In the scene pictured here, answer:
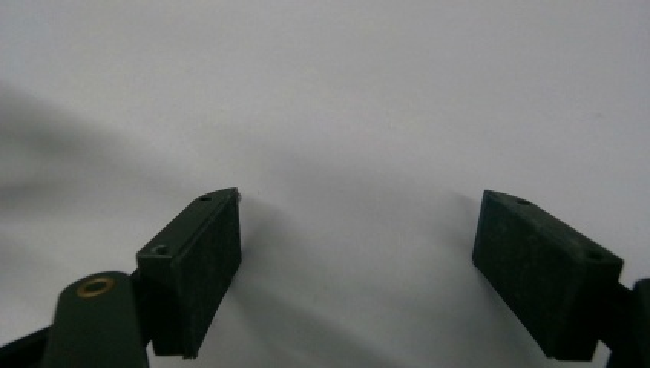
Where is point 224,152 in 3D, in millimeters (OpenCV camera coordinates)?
(-37, -11, 122)

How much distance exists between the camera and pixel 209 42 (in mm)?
152

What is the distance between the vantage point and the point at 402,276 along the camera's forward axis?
0.099 meters

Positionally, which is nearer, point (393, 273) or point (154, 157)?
point (393, 273)

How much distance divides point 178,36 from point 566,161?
170 mm

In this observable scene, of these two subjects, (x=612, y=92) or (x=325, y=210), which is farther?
(x=612, y=92)

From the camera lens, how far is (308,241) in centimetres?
10.5

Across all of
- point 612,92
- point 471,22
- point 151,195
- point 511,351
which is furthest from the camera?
point 471,22

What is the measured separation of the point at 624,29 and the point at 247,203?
19.0cm

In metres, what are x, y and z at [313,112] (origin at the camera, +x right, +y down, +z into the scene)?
(-0.004, -0.028, 0.131)

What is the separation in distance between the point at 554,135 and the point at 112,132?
0.168 meters

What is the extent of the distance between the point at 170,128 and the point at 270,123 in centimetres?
3.8

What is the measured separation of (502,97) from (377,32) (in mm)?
62

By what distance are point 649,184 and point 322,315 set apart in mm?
121

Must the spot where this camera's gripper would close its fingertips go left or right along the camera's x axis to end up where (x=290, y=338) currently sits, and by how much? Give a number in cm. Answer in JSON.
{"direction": "left", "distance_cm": 1.8}

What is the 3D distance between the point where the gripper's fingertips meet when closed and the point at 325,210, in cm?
0.9

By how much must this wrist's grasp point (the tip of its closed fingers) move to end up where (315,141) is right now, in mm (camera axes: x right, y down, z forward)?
(-12, -22, 12)

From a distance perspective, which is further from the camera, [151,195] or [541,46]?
[541,46]

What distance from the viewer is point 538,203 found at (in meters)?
0.112

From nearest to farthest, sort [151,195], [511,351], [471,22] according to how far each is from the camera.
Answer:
[511,351] < [151,195] < [471,22]

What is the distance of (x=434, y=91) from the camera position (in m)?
0.137

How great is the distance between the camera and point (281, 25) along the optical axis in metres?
0.158

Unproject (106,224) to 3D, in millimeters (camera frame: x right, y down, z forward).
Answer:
(-71, 13, 107)

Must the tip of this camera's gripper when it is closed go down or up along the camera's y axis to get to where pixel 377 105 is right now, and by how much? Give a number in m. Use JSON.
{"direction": "up", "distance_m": 0.038}

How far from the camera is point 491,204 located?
3.25 inches

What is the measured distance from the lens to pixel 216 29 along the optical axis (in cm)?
15.6

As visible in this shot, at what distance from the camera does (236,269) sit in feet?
0.326
